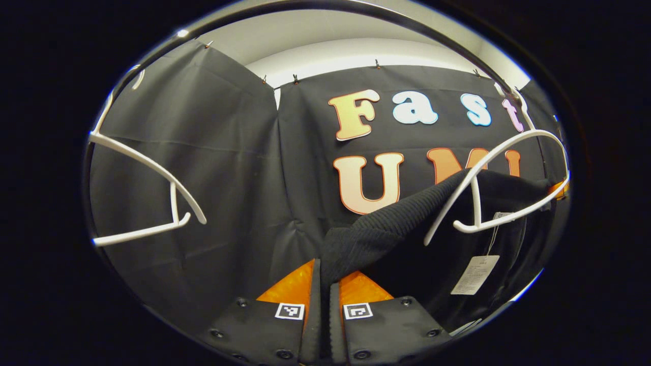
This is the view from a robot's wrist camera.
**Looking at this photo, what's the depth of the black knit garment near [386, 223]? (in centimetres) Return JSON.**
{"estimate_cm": 11.6}

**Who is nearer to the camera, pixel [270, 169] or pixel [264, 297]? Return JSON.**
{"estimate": "pixel [264, 297]"}

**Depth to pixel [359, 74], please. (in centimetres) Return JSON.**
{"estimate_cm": 80.3}

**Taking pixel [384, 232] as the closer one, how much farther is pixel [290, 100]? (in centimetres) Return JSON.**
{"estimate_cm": 81.8}

